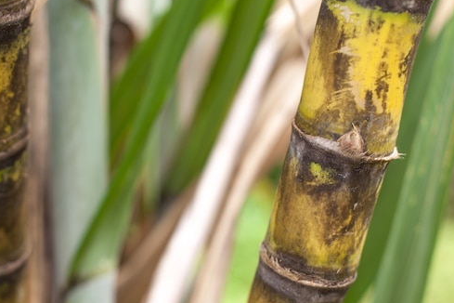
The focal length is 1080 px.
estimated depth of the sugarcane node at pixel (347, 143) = 41.0 cm.
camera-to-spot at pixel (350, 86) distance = 40.0 cm.
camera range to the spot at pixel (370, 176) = 42.3 cm.
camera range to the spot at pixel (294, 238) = 44.3 cm.
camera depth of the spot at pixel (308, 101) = 41.3 cm.
